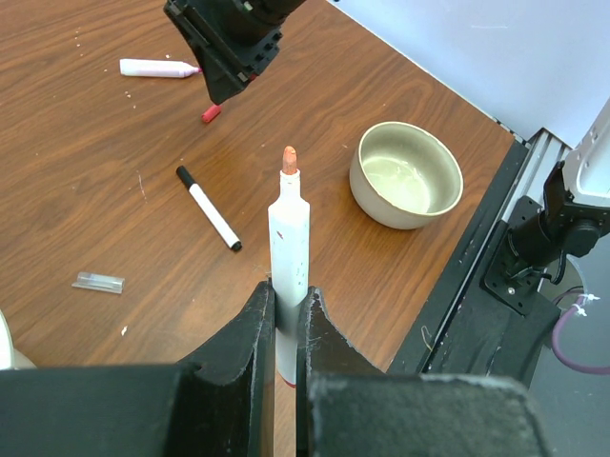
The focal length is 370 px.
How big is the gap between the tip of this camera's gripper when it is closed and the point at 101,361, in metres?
0.267

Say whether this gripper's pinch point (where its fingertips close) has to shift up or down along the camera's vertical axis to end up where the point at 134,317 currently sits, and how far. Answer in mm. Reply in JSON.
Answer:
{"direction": "down", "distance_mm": 57}

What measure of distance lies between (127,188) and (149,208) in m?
0.035

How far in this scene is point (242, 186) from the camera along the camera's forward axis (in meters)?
0.453

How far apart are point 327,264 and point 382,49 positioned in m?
0.460

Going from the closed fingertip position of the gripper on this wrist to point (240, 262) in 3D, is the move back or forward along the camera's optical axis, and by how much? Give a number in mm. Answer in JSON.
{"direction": "forward", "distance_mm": 258}

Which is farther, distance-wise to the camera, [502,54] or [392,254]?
[502,54]

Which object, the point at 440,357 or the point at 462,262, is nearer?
the point at 440,357

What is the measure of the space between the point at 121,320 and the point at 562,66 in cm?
74.3

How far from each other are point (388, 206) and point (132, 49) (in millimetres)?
412

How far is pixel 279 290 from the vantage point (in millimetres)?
127

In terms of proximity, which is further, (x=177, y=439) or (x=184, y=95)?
(x=184, y=95)

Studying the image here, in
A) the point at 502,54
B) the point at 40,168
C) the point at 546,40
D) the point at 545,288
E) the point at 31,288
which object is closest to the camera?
the point at 31,288

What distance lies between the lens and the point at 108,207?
39.4 cm

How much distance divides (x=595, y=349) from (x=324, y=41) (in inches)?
24.21

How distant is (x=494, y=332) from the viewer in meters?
0.449

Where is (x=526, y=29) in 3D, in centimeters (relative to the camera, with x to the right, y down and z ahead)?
(35.5, -33.3, 60.6)

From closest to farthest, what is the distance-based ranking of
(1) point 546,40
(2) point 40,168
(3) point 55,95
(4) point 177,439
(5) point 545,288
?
(4) point 177,439
(2) point 40,168
(3) point 55,95
(5) point 545,288
(1) point 546,40

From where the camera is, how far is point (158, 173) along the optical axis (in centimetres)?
42.9

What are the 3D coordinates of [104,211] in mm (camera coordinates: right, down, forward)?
(-219, -21, 390)

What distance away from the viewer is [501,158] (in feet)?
2.043

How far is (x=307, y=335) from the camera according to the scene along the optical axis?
92mm

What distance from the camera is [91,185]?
0.400 meters

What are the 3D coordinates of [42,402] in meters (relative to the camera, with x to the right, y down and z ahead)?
(-0.023, 0.015, 0.031)

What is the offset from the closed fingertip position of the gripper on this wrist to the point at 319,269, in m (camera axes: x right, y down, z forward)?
(0.018, 0.020, 0.280)

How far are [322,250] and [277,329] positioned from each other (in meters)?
0.346

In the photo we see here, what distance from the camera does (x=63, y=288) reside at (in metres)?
0.345
